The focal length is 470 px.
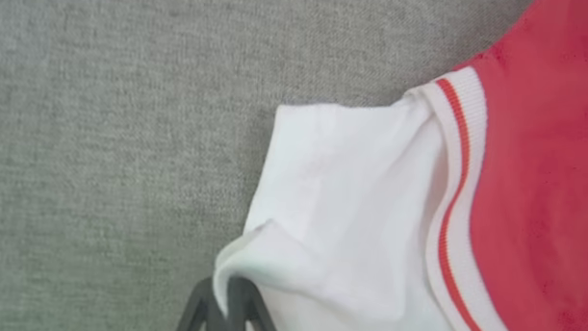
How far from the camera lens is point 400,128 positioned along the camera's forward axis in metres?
0.158

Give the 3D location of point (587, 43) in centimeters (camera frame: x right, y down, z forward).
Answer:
(10.8, -4.5, 19.2)

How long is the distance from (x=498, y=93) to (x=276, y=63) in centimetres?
7.6

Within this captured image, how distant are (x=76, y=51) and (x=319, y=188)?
0.083 metres

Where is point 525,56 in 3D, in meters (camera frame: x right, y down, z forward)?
(0.081, -0.038, 0.181)

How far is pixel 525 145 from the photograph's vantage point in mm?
176

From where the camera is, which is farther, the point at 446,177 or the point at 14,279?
the point at 446,177

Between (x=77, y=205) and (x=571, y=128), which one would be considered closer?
(x=77, y=205)

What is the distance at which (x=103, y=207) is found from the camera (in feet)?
0.419

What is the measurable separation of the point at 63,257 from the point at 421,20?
5.92 inches

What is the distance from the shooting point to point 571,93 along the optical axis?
186 mm

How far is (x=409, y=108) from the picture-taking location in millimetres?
161

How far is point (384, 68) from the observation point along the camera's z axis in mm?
175

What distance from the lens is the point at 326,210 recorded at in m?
0.138

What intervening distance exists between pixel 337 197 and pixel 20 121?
0.304 ft

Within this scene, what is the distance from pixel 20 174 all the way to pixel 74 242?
24 mm

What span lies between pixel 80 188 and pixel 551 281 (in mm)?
155

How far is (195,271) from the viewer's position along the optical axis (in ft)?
0.437

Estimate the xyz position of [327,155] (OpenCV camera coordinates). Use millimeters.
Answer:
(10, -3, 146)

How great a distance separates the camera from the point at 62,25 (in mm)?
137

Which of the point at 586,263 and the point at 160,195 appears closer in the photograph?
the point at 160,195
